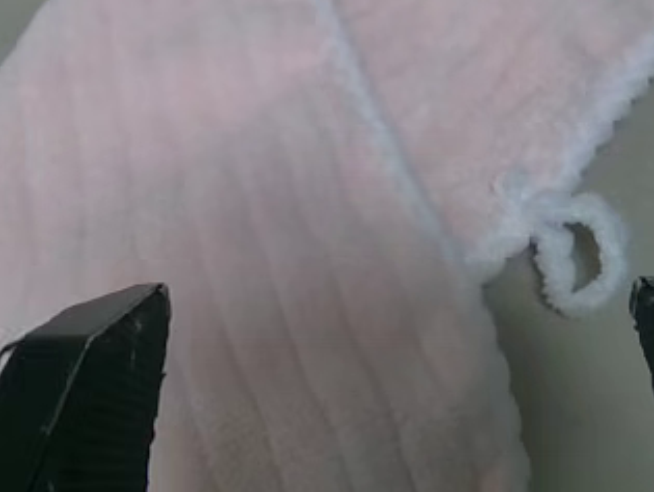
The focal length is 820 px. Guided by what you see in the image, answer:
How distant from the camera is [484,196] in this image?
0.19 metres

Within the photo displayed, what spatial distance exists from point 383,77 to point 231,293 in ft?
0.25

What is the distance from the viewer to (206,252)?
181 millimetres

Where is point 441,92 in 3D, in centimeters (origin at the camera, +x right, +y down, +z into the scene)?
(2.9, -4.0, 21.1)

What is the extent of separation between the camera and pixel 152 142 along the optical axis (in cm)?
20.1

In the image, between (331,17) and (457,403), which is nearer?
(457,403)

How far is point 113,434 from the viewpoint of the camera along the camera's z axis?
0.09 metres

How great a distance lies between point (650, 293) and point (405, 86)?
0.394ft

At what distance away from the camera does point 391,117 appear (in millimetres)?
207

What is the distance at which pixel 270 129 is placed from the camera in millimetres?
201

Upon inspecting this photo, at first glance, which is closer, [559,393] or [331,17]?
[559,393]

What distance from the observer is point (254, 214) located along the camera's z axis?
0.19 m

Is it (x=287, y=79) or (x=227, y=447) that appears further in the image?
(x=287, y=79)

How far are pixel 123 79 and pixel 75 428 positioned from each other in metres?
0.16

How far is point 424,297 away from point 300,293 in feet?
0.09

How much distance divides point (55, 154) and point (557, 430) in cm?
13.3

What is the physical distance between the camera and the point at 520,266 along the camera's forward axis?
185mm

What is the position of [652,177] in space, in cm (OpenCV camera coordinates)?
(8.0, -1.7, 19.9)

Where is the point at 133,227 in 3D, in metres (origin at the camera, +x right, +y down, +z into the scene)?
(-0.044, -0.004, 0.186)

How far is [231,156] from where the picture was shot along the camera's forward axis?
0.20m

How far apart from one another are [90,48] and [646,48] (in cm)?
15.1
